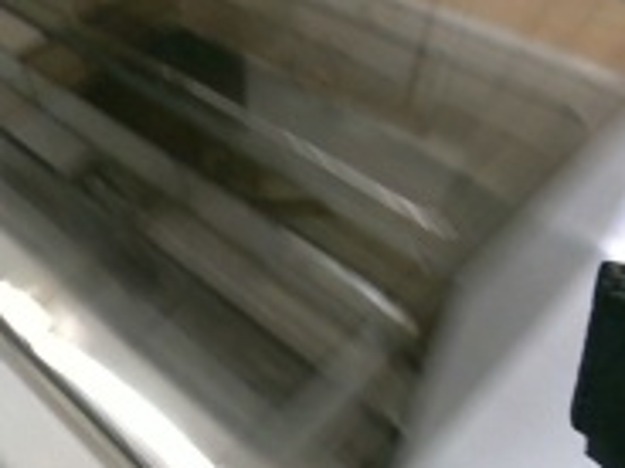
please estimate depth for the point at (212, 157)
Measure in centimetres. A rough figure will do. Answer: 19 cm, roughly.
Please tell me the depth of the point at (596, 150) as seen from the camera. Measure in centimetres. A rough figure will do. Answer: Close to 18 cm.
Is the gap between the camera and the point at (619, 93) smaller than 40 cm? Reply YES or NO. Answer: YES
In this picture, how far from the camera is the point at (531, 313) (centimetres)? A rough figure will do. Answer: 25 cm, roughly.
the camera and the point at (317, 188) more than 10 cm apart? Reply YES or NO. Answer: YES
